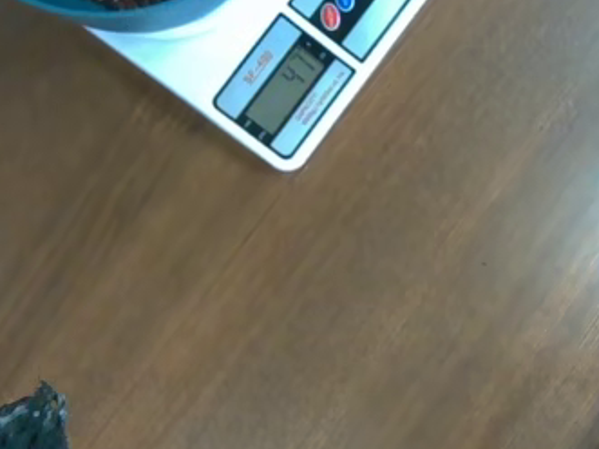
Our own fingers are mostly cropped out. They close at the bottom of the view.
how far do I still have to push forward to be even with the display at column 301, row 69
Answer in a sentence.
The approach depth from the fingertips to the display at column 301, row 69 is about 27.9 cm.
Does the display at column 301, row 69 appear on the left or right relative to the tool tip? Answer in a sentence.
Horizontally, the display at column 301, row 69 is offset from the gripper to the left.
